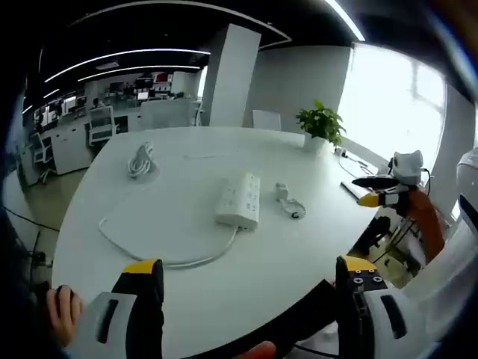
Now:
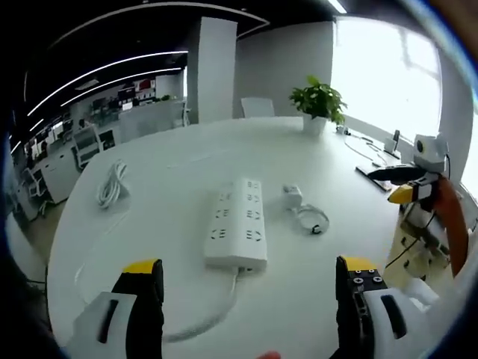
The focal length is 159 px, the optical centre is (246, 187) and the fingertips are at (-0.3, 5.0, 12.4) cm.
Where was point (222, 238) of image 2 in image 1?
[230, 205]
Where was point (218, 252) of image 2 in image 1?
[226, 212]
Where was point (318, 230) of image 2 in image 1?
[296, 215]
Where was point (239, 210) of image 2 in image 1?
[243, 190]
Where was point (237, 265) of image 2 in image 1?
[237, 225]
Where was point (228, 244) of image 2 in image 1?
[234, 208]
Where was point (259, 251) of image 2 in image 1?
[254, 217]
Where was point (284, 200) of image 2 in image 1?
[275, 193]
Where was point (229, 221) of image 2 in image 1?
[236, 196]
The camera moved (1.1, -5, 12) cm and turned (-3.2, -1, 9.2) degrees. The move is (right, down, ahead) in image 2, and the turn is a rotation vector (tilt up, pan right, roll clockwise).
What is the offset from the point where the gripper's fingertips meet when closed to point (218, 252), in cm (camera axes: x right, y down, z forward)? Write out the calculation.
Same point in image 1: (226, 212)
Lens distortion: too large to triangulate
Estimated depth ~ 20.0 cm
Right of the camera ~ -3.7 cm
Down from the camera ~ 8.8 cm
From the fingertips = (right, down, depth) - fingertips = (-3.7, 8.8, 20.0) - (-0.3, 5.0, 12.4) = (-3.4, 3.8, 7.6) cm
Between the fingers? no
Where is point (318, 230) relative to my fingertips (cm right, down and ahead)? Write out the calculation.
Same point in image 1: (296, 215)
Lens distortion: too large to triangulate
Estimated depth ~ 26.0 cm
Right of the camera ~ 13.2 cm
Down from the camera ~ 7.9 cm
From the fingertips = (right, down, depth) - fingertips = (13.2, 7.9, 26.0) - (-0.3, 5.0, 12.4) = (13.5, 2.9, 13.6) cm
Between the fingers? no
